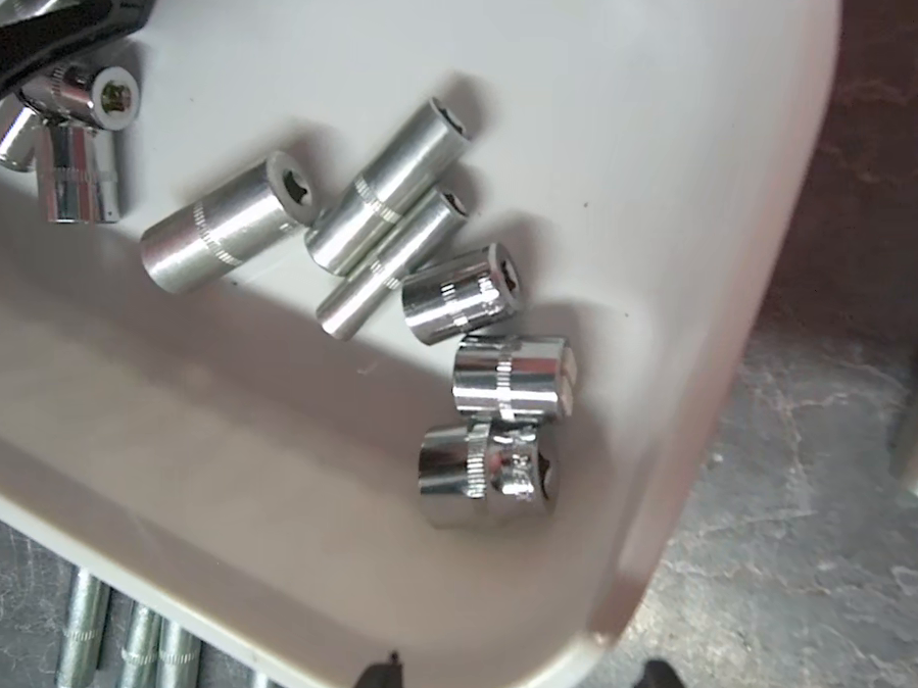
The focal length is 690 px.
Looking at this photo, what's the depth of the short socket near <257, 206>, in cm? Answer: roughly 17.9 cm
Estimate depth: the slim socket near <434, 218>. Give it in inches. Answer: roughly 6.7 in
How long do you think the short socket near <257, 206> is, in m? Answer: roughly 0.052 m
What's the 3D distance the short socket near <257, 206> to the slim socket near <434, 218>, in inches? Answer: roughly 1.9 in
